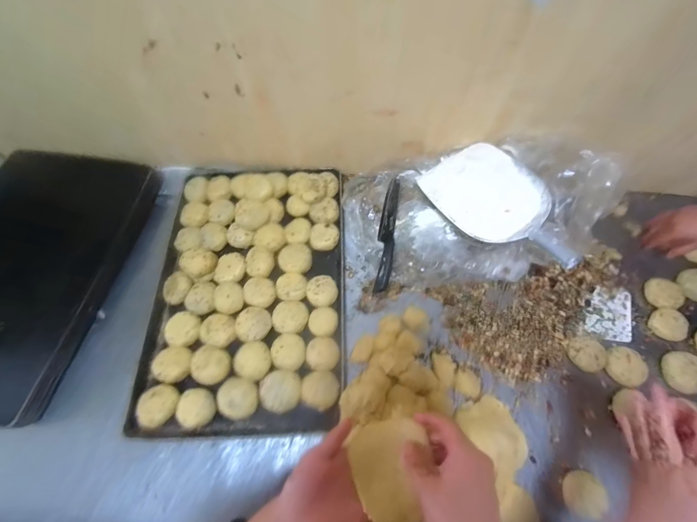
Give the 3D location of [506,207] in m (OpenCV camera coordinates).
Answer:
(0.307, -0.104, 0.614)

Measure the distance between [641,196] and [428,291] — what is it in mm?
605

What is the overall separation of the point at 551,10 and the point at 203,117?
0.649 meters

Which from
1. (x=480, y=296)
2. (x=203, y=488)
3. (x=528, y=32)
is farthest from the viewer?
(x=480, y=296)

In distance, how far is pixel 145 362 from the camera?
0.649 m

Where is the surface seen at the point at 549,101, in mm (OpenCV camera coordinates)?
(367, -291, 571)

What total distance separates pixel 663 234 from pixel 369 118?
0.662m

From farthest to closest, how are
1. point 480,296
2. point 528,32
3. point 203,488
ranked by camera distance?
point 480,296
point 203,488
point 528,32

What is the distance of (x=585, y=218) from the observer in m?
0.582

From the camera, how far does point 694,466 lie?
1.041 ft

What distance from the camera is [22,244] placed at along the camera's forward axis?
71.9cm

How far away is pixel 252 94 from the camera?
635 millimetres

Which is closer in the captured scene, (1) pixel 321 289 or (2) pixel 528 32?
(2) pixel 528 32

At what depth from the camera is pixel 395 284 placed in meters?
0.690

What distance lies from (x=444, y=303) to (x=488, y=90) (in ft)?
1.343

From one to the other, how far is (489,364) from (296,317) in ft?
1.275

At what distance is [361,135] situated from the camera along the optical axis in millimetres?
701

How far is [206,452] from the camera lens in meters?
0.587

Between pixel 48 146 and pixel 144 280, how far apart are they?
0.546 meters

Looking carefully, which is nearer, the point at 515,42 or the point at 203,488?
the point at 515,42

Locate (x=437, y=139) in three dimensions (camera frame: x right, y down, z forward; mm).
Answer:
(191, -261, 680)

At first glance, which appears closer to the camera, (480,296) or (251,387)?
(251,387)

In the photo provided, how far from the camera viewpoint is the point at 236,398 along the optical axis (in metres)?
0.594
